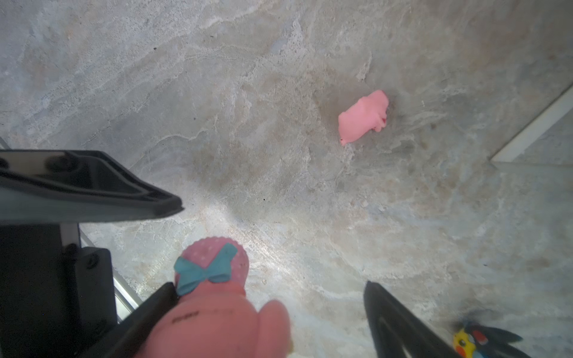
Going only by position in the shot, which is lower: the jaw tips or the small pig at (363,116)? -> the jaw tips
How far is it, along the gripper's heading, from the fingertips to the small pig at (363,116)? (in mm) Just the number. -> 112
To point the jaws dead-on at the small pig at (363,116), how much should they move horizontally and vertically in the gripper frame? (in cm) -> right 7.5; up 5.6
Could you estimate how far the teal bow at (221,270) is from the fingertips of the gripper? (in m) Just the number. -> 0.028
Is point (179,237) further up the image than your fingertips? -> yes
